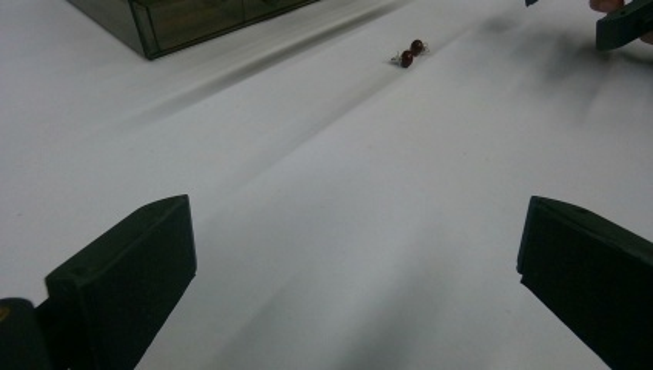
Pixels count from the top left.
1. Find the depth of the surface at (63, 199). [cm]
14.5 centimetres.
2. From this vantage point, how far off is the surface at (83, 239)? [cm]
13.5 centimetres.
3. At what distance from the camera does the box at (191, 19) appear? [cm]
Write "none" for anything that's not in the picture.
22.2 centimetres.
